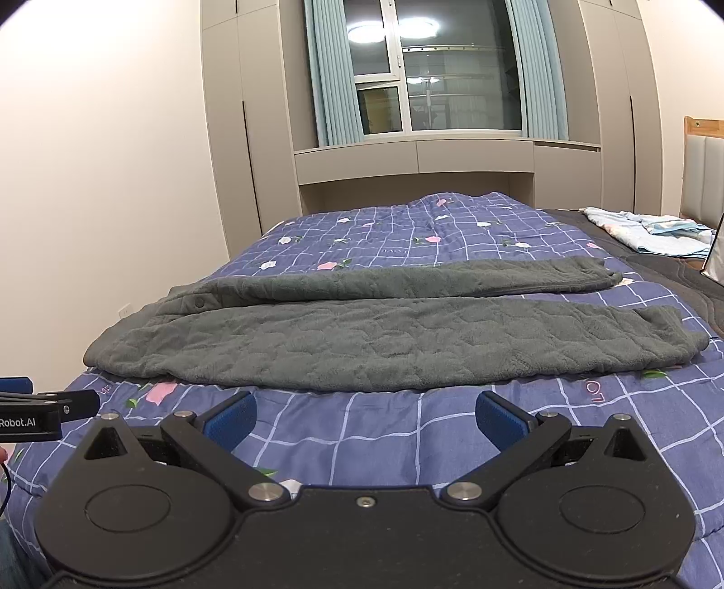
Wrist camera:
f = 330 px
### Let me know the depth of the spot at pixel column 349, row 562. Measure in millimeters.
That's 39 millimeters.

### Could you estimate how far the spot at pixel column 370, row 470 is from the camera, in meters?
I'd say 0.235 meters.

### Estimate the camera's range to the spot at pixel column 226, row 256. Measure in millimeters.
It's roughly 2043 millimeters from the lens.

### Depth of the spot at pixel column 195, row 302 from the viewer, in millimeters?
506 millimeters, roughly.

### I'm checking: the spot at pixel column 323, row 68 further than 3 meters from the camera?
no

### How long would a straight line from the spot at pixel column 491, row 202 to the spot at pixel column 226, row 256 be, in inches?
Best guess: 63.9 inches.

